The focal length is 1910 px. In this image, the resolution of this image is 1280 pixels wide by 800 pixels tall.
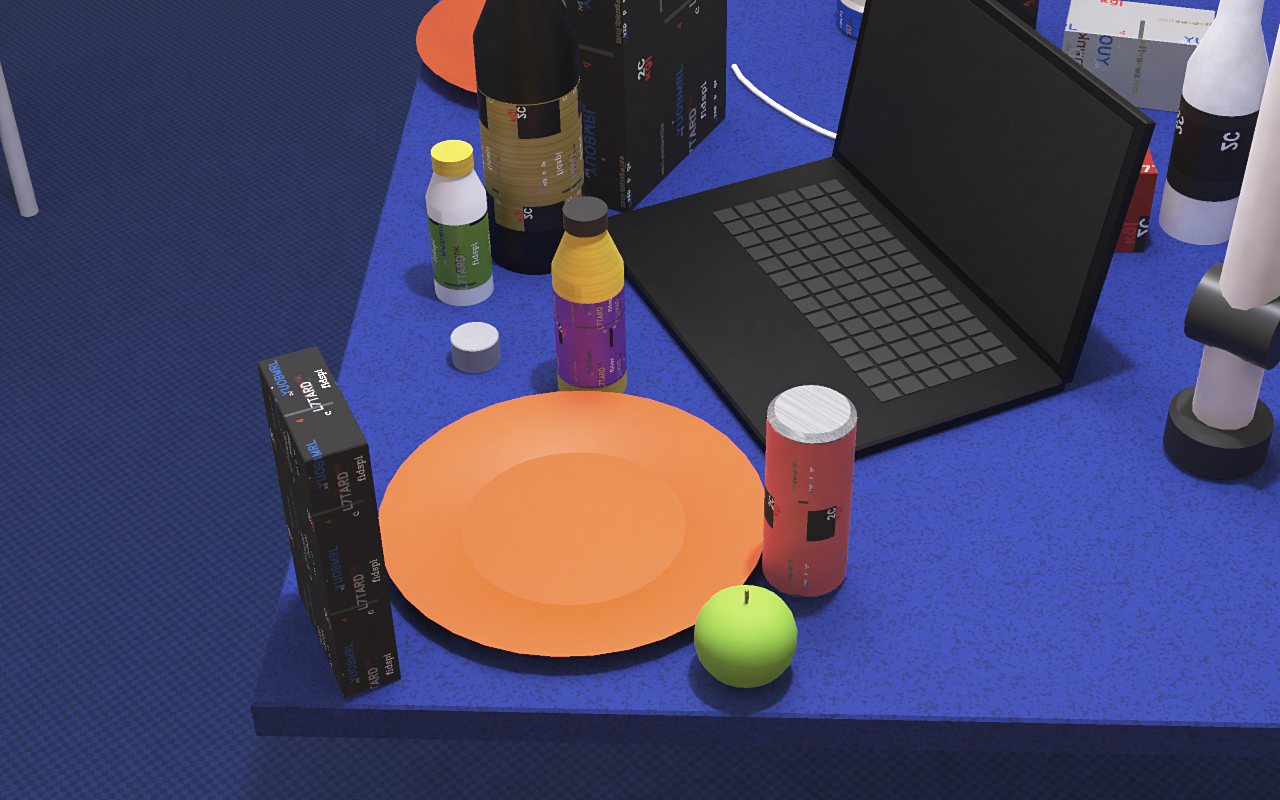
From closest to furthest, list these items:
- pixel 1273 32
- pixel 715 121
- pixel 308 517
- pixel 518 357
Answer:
pixel 308 517 < pixel 518 357 < pixel 715 121 < pixel 1273 32

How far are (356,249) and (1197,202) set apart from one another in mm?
1709

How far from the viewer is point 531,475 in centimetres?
128.0

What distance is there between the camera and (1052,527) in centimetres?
123.7

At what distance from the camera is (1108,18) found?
163.1cm

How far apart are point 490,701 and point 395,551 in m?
0.133

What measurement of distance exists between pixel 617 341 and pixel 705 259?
168 millimetres

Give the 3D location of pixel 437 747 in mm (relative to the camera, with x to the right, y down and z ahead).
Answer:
(-229, 393, 2161)

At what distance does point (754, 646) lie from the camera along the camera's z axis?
1.098 meters

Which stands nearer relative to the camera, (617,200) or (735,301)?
(735,301)

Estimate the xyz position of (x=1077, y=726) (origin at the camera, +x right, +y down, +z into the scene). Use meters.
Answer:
(0.255, 0.190, 1.112)

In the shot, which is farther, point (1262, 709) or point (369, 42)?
point (369, 42)

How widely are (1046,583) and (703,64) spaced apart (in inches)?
22.67

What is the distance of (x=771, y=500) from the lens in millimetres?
1153

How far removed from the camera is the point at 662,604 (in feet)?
3.851

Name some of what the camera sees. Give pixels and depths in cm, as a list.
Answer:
- box (1136,47): 160.9 cm

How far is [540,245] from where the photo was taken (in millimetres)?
1449

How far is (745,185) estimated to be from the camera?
1.537 metres
